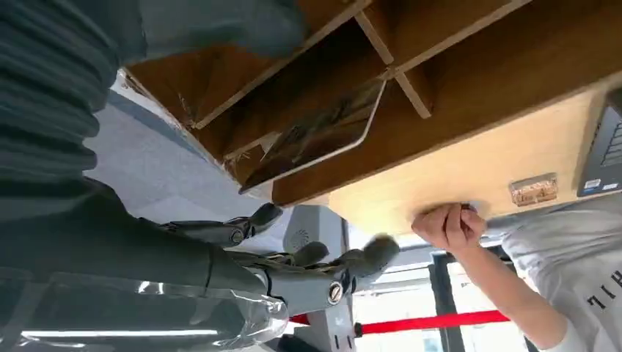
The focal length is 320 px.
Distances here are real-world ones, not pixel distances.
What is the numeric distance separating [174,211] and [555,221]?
228.0cm

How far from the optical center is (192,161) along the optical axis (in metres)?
1.783

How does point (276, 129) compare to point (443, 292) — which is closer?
point (276, 129)

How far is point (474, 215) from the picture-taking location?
503 mm

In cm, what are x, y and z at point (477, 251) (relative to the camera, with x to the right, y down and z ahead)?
(31.3, 13.9, 59.3)

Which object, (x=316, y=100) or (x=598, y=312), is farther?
(x=598, y=312)

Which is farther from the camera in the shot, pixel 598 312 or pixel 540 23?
pixel 598 312

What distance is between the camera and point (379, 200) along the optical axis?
49.9 centimetres

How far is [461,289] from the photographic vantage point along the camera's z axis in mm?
3385

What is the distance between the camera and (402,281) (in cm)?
361.6

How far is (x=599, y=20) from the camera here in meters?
0.101

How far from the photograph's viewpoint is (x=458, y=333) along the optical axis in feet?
9.657

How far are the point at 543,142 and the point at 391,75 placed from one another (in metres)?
0.347

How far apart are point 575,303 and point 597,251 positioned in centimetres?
13.5

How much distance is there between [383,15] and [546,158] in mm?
386

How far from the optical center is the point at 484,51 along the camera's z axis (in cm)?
12.6

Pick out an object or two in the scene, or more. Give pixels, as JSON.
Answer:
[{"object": "card", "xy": [316, 136]}]

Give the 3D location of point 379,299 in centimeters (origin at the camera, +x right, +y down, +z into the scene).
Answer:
(79.8, 142.3, 370.7)
